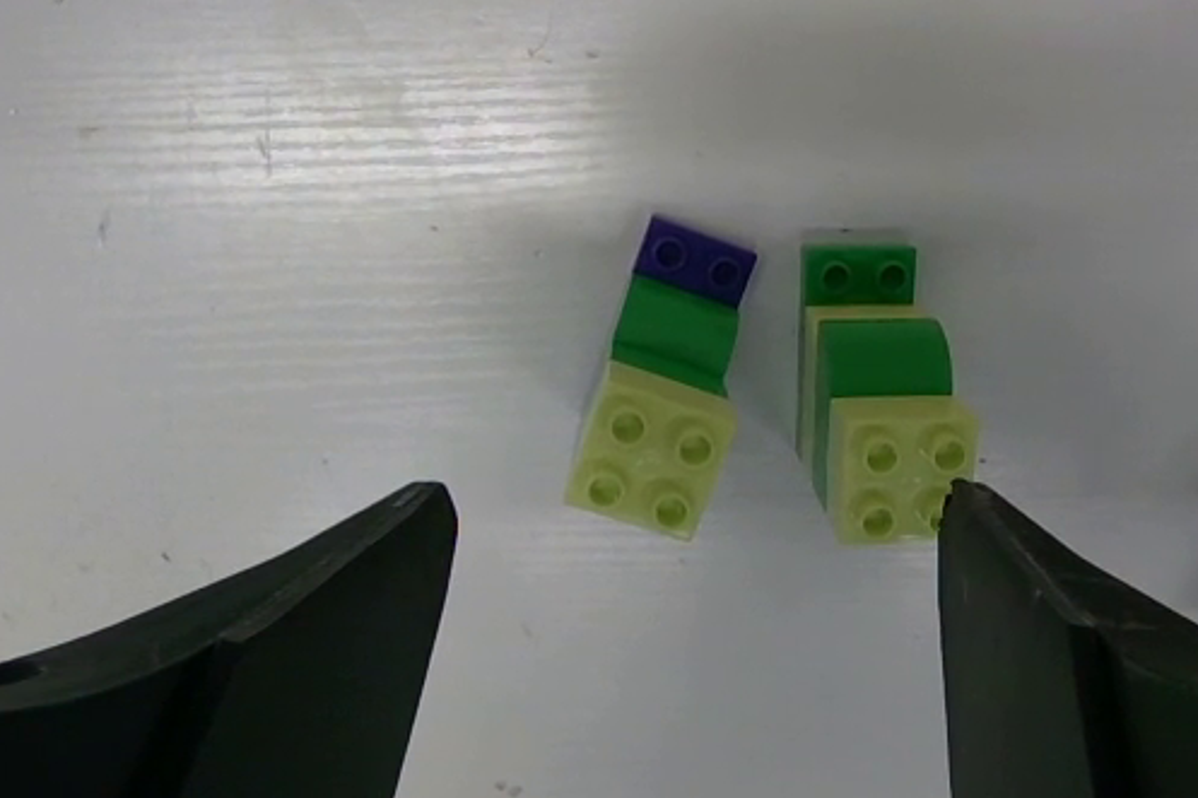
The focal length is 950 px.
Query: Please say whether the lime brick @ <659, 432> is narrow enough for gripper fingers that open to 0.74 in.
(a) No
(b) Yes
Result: a
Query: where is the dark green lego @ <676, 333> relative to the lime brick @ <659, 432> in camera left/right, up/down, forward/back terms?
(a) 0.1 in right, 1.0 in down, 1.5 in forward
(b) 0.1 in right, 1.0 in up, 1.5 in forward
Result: b
